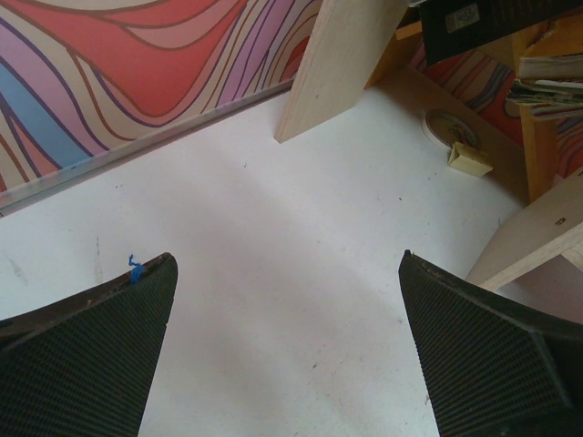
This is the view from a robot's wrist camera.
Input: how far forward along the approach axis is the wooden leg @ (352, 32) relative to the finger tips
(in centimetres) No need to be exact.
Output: 27cm
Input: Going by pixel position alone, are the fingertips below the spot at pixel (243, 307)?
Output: no
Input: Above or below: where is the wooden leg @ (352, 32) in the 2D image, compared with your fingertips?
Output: above
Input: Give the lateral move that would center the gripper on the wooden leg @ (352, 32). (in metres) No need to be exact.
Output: 0.06m right
